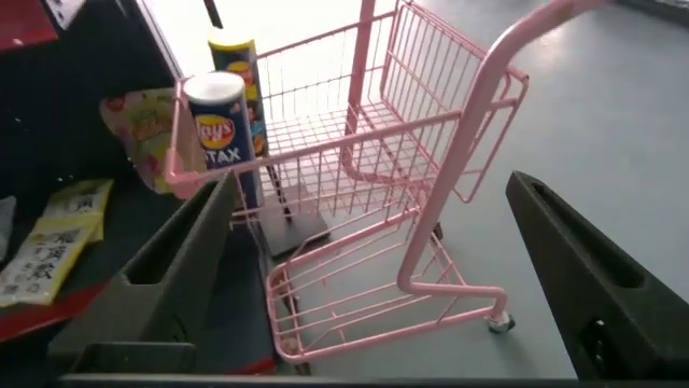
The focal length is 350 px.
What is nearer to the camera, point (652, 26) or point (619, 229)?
point (619, 229)

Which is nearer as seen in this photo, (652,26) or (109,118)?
(109,118)

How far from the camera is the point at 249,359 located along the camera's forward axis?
88.5 cm

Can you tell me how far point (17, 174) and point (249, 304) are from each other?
596 mm

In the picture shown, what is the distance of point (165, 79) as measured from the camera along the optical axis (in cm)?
70.5

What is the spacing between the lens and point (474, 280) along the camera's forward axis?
109.3cm

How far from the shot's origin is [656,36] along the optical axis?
2063 mm

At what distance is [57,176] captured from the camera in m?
0.759

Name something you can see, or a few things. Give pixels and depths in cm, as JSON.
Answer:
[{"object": "yellow lid", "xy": [230, 40], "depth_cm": 51.4}, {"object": "white lid", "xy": [214, 86], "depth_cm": 41.0}]

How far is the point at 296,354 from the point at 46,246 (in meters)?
0.579

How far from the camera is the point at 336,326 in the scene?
984 mm

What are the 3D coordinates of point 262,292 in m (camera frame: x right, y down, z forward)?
(-0.230, 0.275, 0.998)

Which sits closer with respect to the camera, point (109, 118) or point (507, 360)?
point (109, 118)

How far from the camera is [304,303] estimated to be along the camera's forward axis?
3.435 feet

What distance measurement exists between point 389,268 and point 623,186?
99.1cm

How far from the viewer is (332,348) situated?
86.0 cm

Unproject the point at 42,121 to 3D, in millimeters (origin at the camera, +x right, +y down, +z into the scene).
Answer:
(-587, -145, 683)

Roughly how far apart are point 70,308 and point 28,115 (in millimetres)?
378
